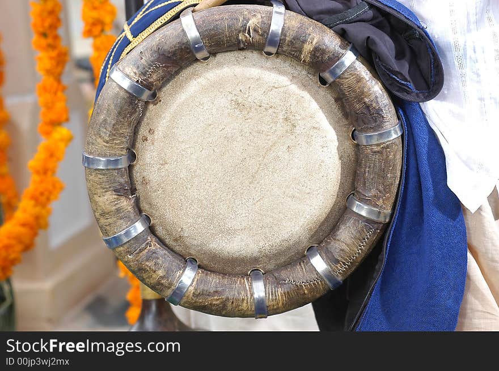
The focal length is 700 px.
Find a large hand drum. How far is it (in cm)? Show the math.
Position in the image: (242, 161)
Endpoints: (92, 201), (396, 118)
Span in pixels = sqrt((396 - 92)^2 + (201 - 118)^2) = 315 px
Actual span ≈ 36.5 cm
Depth = focal length * actual span / span in pixels = 700 * 36.5 / 315 = 81.1 cm
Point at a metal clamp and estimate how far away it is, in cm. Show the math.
Position in the image: (193, 35)
Endpoints: (184, 11), (204, 61)
Span in pixels = sqrt((204 - 184)^2 + (61 - 11)^2) = 54 px
Actual span ≈ 6.0 cm
Depth = focal length * actual span / span in pixels = 700 * 6.0 / 54 = 77.8 cm
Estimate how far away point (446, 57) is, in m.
0.816
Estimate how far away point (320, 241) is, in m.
0.841
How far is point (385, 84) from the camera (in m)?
0.806
